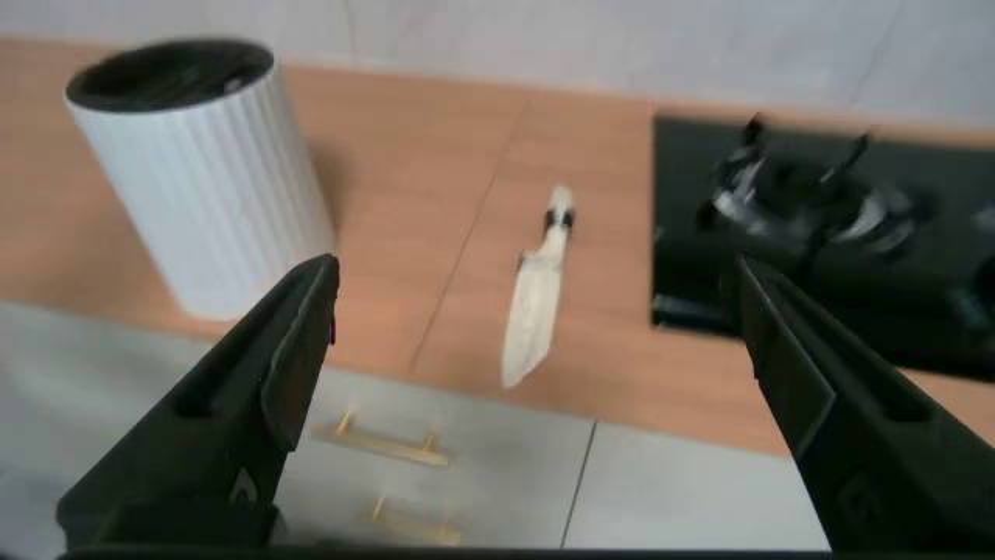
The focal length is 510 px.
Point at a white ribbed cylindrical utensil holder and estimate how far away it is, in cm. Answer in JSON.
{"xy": [181, 109], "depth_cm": 32.9}
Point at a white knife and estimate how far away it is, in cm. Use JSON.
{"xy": [540, 265], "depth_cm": 46.1}
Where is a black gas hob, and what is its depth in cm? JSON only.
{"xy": [862, 210], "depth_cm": 53.7}
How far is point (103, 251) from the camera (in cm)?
48.6
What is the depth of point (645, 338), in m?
0.426
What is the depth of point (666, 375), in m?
0.402
